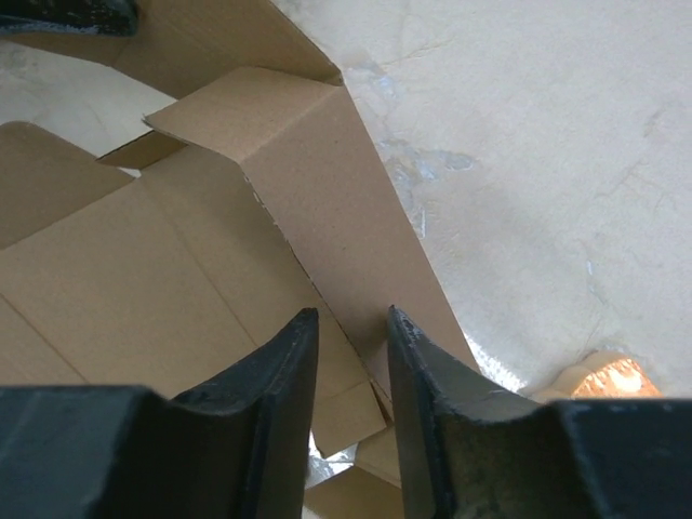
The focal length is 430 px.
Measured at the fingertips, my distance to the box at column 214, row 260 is 10.2 centimeters.
